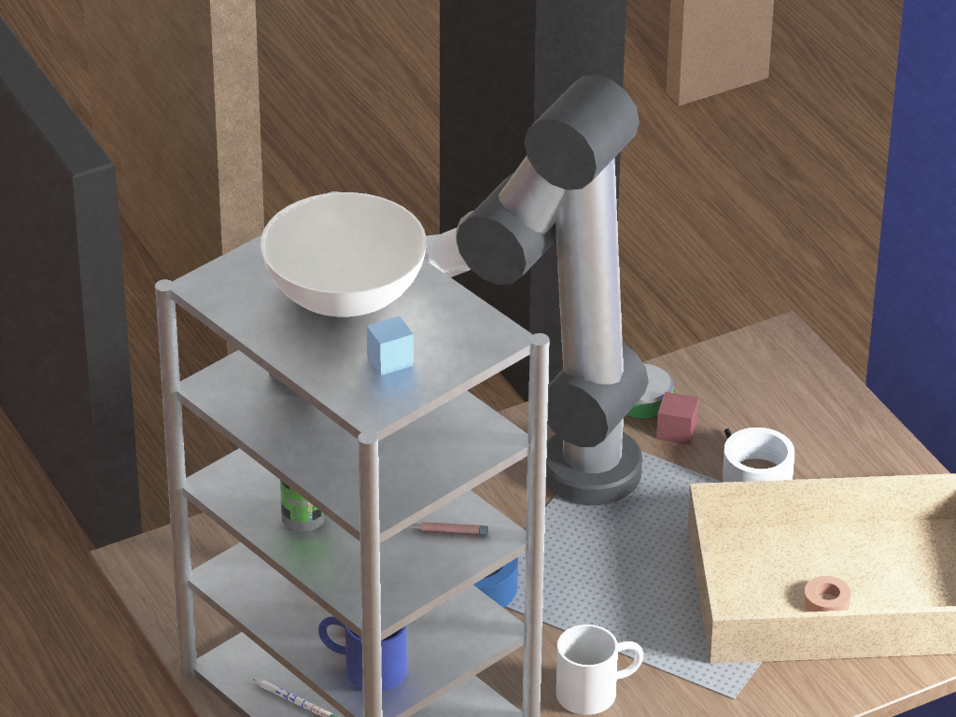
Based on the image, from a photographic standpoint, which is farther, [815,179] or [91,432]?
[815,179]

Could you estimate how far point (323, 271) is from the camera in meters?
4.121

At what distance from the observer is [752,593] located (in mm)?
4612

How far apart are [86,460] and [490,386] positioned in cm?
79.3

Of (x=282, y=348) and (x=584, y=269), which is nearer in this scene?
(x=282, y=348)

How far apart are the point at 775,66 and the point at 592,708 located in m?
2.692

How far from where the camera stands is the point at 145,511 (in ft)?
19.344

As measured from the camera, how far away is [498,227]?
4498 millimetres

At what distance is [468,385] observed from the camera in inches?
156.79

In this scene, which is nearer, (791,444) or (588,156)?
(588,156)

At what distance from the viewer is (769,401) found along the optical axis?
193.57 inches

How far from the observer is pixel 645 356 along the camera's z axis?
6.217 meters

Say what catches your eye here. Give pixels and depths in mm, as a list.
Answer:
- bowl (344,252): 4136 mm
- mug (590,668): 4396 mm

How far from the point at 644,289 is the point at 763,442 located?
1580 mm

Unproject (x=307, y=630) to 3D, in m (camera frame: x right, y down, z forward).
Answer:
(-0.207, 0.330, 4.321)

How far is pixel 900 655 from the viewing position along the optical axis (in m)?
4.528

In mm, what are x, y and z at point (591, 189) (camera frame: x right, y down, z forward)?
(142, -211, 4462)

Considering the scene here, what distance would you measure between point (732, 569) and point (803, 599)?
106 mm
